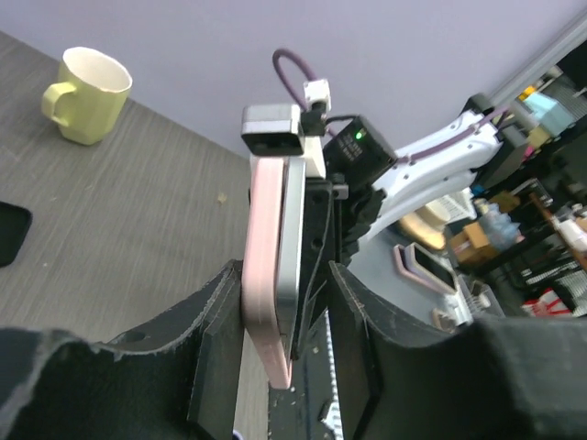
How far off are the gripper fingertips from the silver phone? Tell me briefly.
Answer: The silver phone sits 3.3 centimeters from the gripper's fingertips.
Relative to my gripper, is the dark phone case at 15,217 on the left or the right? Use a full sentence.
Answer: The dark phone case at 15,217 is positioned to the gripper's left.
If the hand keeps moving straight where it points, how far until the fingertips are level with the dark phone case at 15,217? Use a full sentence.
Answer: The approach depth from the fingertips to the dark phone case at 15,217 is about 18.0 centimeters.
Check whether the pink case at 261,251 sits less than 5 centimeters away from the jaw tips.
Answer: yep
